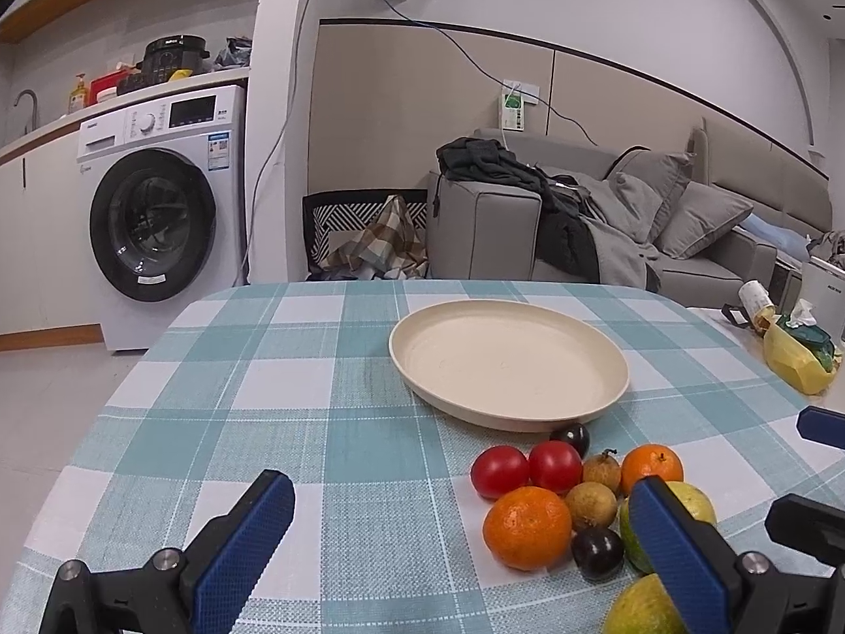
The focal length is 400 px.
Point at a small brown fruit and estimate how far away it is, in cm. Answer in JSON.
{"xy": [593, 504], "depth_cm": 18.9}
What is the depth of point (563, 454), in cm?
21.6
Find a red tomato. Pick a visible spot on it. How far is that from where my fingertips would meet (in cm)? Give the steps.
Where the fingertips would meet: pixel (459, 462), depth ~ 13.1 cm
Red tomato: pixel (502, 469), depth ~ 20.8 cm
Forward = object depth - fingertip depth = 20.8 - 13.1 = 7.7 cm
Right of the fingertips ~ 2.3 cm
Down from the fingertips ~ 2.4 cm
Straight-line distance = sqrt(forward**2 + right**2 + down**2) = sqrt(7.7**2 + 2.3**2 + 2.4**2) = 8.4 cm
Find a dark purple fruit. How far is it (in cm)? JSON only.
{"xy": [596, 546], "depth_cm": 16.8}
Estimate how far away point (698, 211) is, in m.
1.30
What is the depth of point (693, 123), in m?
1.64
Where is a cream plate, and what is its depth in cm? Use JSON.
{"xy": [509, 365], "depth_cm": 34.5}
